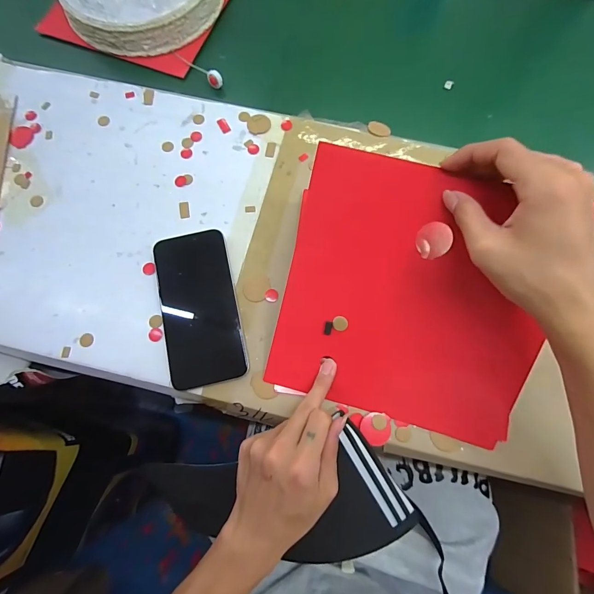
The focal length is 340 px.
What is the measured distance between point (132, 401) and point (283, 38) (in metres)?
1.007

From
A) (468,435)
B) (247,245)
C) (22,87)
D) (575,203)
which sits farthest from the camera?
(22,87)

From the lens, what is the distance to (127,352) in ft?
1.118

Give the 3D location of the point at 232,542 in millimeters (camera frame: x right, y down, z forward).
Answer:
(-52, 200, 274)

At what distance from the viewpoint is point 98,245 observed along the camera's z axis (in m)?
0.369

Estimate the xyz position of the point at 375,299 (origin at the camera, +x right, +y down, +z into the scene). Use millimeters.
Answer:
(69, 2, 297)

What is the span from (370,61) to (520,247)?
487mm

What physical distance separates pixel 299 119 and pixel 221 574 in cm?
46.8

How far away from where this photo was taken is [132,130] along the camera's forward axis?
0.408m

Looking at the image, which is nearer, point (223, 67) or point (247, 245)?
point (247, 245)

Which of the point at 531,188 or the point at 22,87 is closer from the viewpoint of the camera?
the point at 531,188

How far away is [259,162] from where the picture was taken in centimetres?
39.5

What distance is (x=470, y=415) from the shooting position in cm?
30.5

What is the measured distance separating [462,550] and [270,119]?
1.879ft

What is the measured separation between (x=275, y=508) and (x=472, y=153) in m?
0.297

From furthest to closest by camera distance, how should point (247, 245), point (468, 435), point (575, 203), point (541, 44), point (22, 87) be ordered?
point (541, 44) → point (22, 87) → point (247, 245) → point (468, 435) → point (575, 203)

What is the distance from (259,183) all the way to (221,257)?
0.104 meters

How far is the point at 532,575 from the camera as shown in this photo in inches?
22.92

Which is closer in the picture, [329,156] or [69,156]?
[329,156]

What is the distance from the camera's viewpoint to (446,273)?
0.281 meters

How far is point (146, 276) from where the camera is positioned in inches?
14.04

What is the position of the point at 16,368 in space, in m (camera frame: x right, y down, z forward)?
(-0.318, 0.081, 0.380)

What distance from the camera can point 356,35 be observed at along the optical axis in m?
0.526
